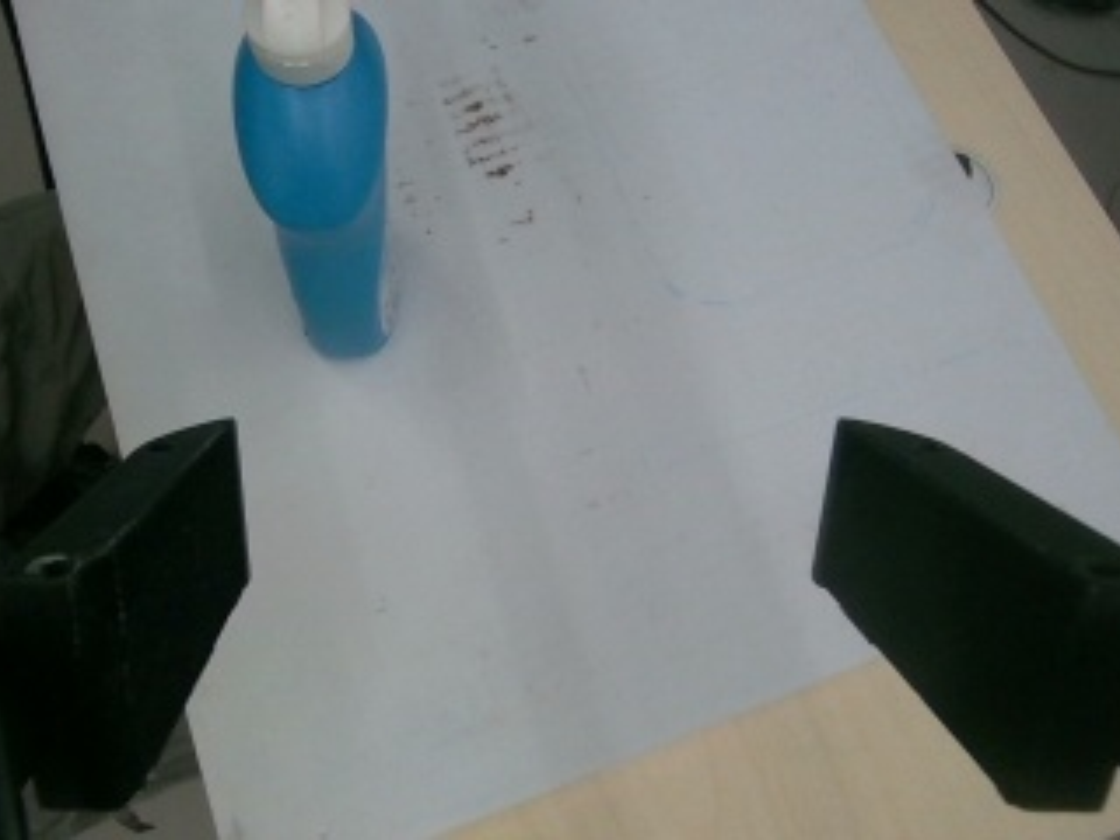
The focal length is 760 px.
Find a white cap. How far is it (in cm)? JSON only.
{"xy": [295, 47], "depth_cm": 23.2}
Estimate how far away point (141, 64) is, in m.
0.442
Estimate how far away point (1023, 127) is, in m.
0.483
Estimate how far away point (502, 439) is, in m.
0.392
